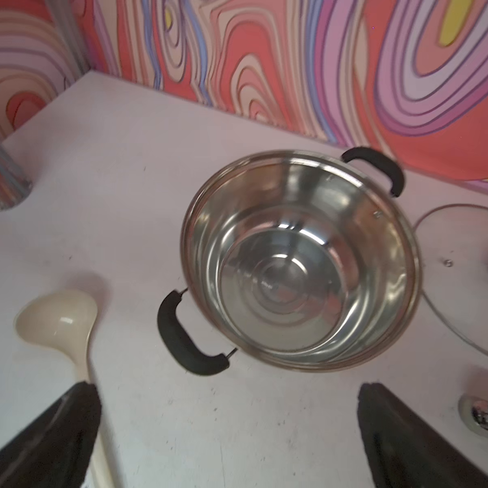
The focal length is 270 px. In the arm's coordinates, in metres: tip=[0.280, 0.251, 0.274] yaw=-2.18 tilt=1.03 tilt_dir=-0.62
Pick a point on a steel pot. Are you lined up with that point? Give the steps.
Steel pot: pixel (301, 255)
Spot straight below the gripper: (232, 422)
Error right in the picture: about 0.103 m
Error up in the picture: about 0.205 m
Picture right, in the arm's axes = (cos(yaw), sin(yaw)) = (cos(-2.18), sin(-2.18)) = (-0.572, -0.820)
Picture up, in the arm's axes = (-sin(yaw), cos(yaw)) = (0.820, -0.572)
Move = error right * picture right + error up * picture up = 0.103 * (-0.572, -0.820) + 0.205 * (0.820, -0.572) = (0.109, -0.202) m
Target = tip + move = (0.280, 0.251) + (0.109, -0.202) = (0.389, 0.049) m
Length of the move = sqrt(0.109^2 + (-0.202)^2) = 0.230 m
Lined up (within 0.02 m)? 0.230 >= 0.02, so no
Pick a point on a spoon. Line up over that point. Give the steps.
Spoon: pixel (55, 321)
Spot straight below the gripper: (232, 422)
Error right in the picture: about -0.244 m
Error up in the picture: about 0.107 m
Picture right, in the arm's axes = (cos(yaw), sin(yaw)) = (cos(-2.18), sin(-2.18)) = (-0.572, -0.820)
Picture up, in the arm's axes = (-sin(yaw), cos(yaw)) = (0.820, -0.572)
Move = error right * picture right + error up * picture up = -0.244 * (-0.572, -0.820) + 0.107 * (0.820, -0.572) = (0.227, 0.139) m
Target = tip + move = (0.280, 0.251) + (0.227, 0.139) = (0.507, 0.390) m
Length of the move = sqrt(0.227^2 + 0.139^2) = 0.266 m
Lined up to begin with (within 0.02 m)? 0.266 >= 0.02, so no
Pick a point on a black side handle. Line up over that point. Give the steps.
Black side handle: pixel (380, 161)
Spot straight below the gripper: (232, 422)
Error right in the picture: about 0.191 m
Error up in the picture: about 0.272 m
Picture right, in the arm's axes = (cos(yaw), sin(yaw)) = (cos(-2.18), sin(-2.18)) = (-0.572, -0.820)
Picture up, in the arm's axes = (-sin(yaw), cos(yaw)) = (0.820, -0.572)
Move = error right * picture right + error up * picture up = 0.191 * (-0.572, -0.820) + 0.272 * (0.820, -0.572) = (0.114, -0.312) m
Target = tip + move = (0.280, 0.251) + (0.114, -0.312) = (0.394, -0.061) m
Length of the move = sqrt(0.114^2 + (-0.312)^2) = 0.332 m
Lined up to begin with (within 0.02 m)? 0.332 >= 0.02, so no
